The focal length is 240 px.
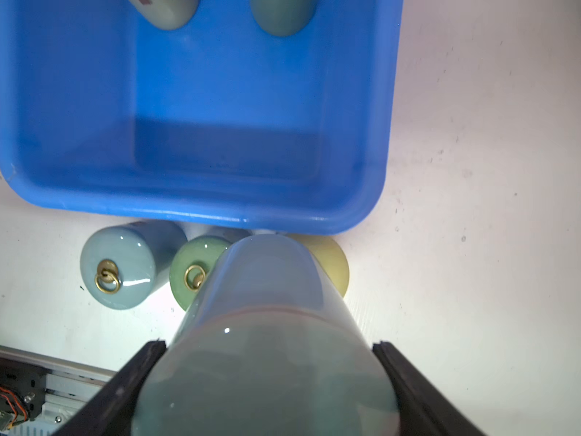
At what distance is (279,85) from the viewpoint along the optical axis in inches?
11.74

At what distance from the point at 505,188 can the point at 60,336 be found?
62.3 cm

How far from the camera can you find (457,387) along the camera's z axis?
0.33 metres

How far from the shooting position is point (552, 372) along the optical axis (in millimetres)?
326

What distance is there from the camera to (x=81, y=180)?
0.731 feet

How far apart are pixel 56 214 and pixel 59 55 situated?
0.21 m

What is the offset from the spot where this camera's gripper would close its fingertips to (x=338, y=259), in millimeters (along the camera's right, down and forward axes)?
(49, -14, 135)

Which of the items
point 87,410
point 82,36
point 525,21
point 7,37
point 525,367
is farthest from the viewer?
point 525,367

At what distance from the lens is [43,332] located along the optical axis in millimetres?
336

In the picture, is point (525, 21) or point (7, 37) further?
point (525, 21)

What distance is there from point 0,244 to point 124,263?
278mm

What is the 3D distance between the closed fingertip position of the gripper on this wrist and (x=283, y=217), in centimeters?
10.8

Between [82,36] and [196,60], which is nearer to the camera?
[82,36]

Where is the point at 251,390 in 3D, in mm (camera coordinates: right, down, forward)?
(-10, 43, 64)

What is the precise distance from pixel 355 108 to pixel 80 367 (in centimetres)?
48.3

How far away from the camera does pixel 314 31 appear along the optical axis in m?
0.29

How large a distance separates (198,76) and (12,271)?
37.8cm

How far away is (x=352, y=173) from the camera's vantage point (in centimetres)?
20.1

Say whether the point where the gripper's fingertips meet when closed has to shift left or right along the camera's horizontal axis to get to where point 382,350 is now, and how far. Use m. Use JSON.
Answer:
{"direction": "right", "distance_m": 0.039}

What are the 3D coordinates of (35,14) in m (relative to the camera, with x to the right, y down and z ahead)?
(-0.220, -0.164, 0.194)

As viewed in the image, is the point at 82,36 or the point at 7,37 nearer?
the point at 7,37

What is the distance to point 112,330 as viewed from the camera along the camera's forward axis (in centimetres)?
33.3

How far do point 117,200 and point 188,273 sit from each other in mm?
84

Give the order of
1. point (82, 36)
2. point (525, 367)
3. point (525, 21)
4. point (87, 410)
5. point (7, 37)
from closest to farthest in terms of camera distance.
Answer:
point (87, 410) → point (7, 37) → point (82, 36) → point (525, 21) → point (525, 367)

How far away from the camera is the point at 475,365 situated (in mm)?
325

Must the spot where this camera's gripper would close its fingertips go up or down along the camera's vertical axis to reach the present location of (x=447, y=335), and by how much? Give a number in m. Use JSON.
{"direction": "down", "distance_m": 0.087}

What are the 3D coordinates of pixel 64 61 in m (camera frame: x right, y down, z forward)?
(-0.220, -0.141, 0.221)
